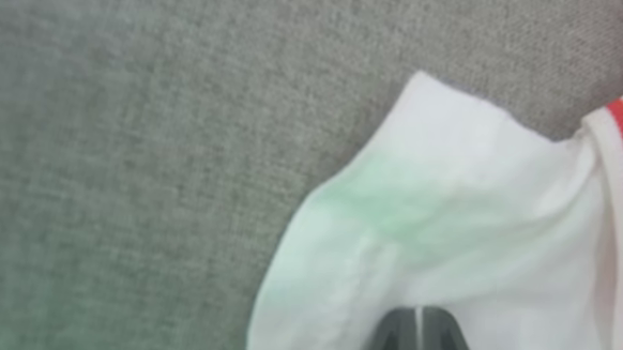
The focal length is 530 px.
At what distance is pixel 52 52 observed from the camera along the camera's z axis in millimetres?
86

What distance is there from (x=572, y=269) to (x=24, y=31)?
0.098 m

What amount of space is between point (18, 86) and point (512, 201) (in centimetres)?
7.7

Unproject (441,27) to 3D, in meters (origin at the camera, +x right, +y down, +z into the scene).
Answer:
(0.024, -0.028, 0.100)

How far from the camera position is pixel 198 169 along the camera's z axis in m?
0.086

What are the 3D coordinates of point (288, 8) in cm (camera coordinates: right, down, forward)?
(-0.3, -2.8, 9.4)

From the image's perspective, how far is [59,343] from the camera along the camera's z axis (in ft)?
0.255

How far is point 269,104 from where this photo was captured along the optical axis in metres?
0.090

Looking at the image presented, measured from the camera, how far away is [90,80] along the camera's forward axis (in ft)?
0.282

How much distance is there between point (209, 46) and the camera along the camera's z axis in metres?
0.090

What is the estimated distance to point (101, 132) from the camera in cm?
8.5

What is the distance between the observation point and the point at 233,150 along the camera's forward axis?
87 mm

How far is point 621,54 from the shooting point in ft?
0.354

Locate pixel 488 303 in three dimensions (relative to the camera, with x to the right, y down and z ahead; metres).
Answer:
(0.032, 0.023, 0.090)

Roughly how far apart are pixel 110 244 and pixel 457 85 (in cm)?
6.4

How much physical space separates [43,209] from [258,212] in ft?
0.095

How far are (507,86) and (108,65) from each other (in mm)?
69
